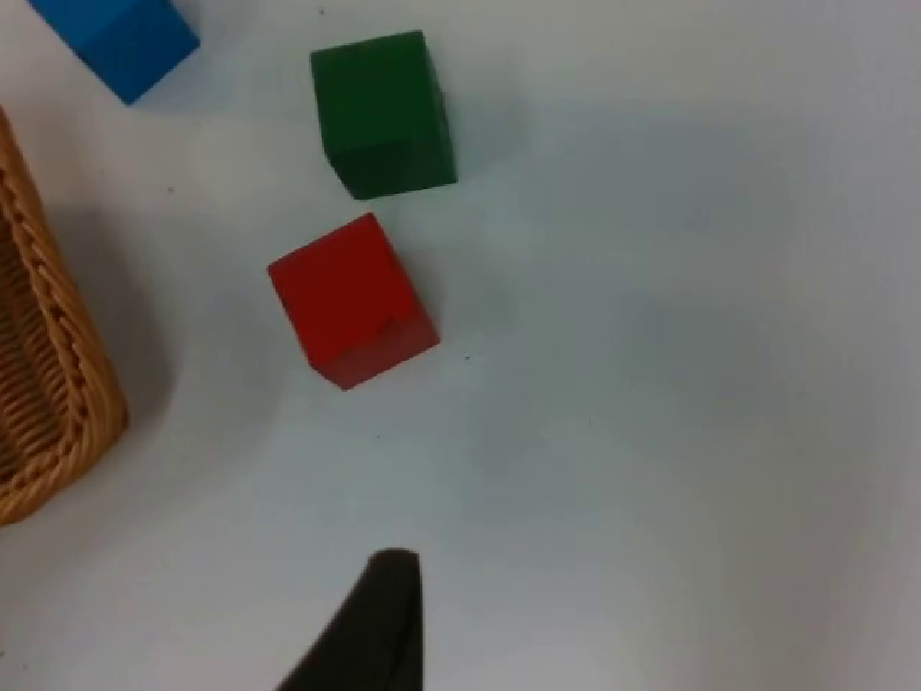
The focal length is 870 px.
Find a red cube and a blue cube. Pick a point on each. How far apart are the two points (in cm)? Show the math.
Red cube: at (350, 301), depth ≈ 34.9 cm
Blue cube: at (117, 38), depth ≈ 40.6 cm
Difference in the image plane ≈ 16.9 cm
Depth difference = 40.6 - 34.9 = 5.7 cm
Distance = √(difference in the image plane² + depth difference²) = √(16.9² + 5.7²) = 17.8 cm
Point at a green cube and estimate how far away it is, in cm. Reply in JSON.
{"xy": [380, 111], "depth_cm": 36.9}
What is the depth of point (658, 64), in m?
0.411
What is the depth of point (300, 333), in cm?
34.9
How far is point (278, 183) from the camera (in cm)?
42.3
